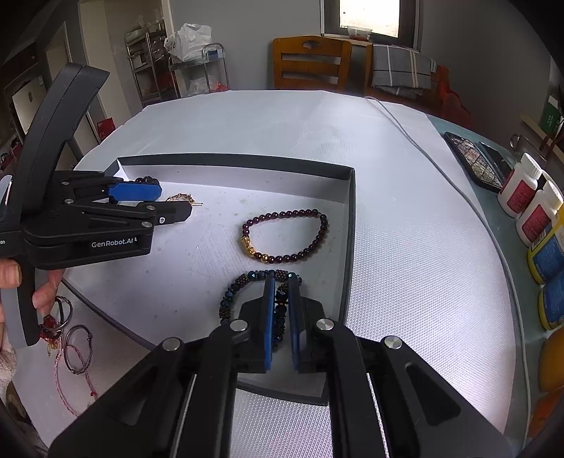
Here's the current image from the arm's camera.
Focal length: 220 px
Prompt: how far away is the surface at (x=376, y=261) from the surface at (x=412, y=88)
Report lengths in inches.
Response: 40.2 inches

Prompt: The surface at (x=208, y=122) and the surface at (x=412, y=88): which of them is farther from the lens?
Response: the surface at (x=412, y=88)

Prompt: Between the surface at (x=263, y=144) and the surface at (x=348, y=215), which is at greater depth?
Response: the surface at (x=263, y=144)

Prompt: Check if the surface at (x=411, y=294) is closer to camera than the surface at (x=436, y=122). Answer yes or no.
Response: yes

Prompt: Can you tell how far the surface at (x=376, y=261) is from the camera? Report lengths in inches.
Response: 6.2 inches

